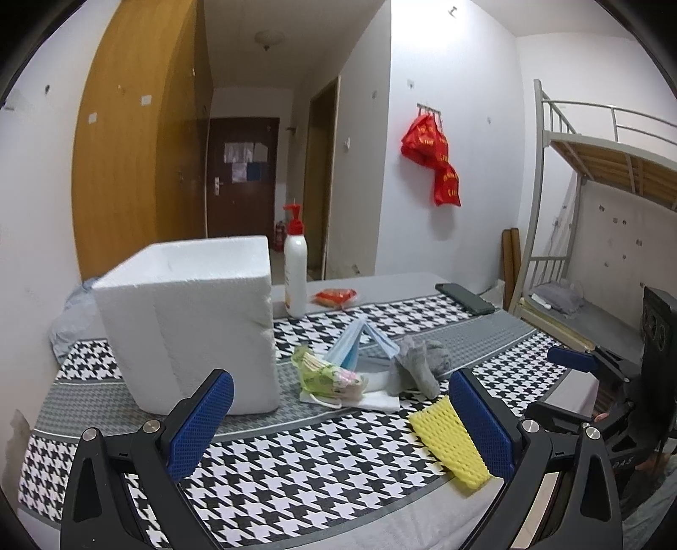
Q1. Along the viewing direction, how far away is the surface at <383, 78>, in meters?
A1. Depth: 1.177 m.

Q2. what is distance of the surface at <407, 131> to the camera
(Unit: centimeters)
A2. The surface at <407, 131> sits about 130.2 cm away.

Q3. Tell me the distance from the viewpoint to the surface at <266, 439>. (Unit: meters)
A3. Somewhere near 0.228 m.

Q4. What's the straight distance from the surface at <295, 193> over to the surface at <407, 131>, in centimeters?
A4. It comes to 211.7 cm.

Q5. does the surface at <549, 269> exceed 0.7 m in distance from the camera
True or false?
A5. True.

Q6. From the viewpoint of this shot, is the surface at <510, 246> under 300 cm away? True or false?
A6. True.

